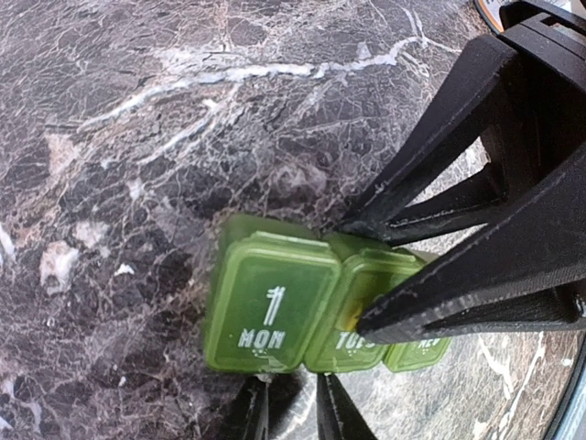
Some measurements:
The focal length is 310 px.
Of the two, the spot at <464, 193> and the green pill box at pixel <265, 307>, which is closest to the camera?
I'd say the green pill box at pixel <265, 307>.
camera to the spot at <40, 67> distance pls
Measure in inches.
I'd estimate 3.2 inches.
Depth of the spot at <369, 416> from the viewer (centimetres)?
It's roughly 10.9 centimetres from the lens.
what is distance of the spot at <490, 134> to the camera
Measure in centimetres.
It's roughly 8.1 centimetres from the lens.
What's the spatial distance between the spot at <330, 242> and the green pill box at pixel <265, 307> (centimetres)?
Looks like 2.9 centimetres.
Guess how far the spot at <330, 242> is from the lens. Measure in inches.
Around 3.6 inches.
